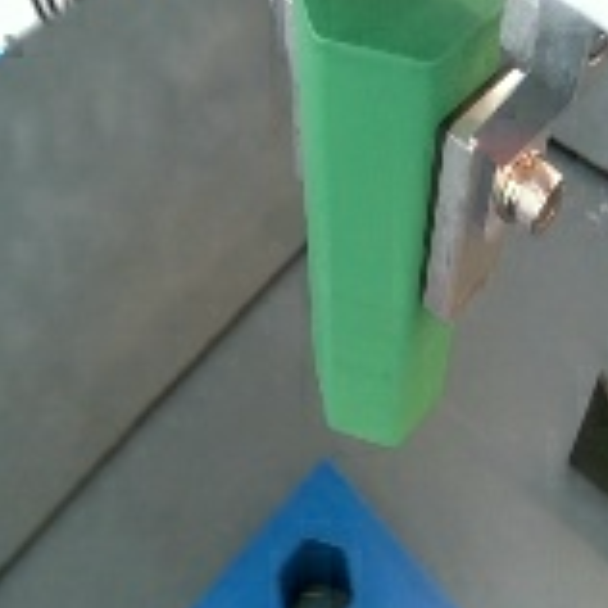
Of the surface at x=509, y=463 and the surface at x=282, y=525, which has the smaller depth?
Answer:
The surface at x=282, y=525
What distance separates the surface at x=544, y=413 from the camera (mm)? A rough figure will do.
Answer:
423 mm
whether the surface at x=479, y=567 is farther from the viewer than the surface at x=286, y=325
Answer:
No
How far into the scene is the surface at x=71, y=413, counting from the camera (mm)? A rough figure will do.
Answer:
426 mm
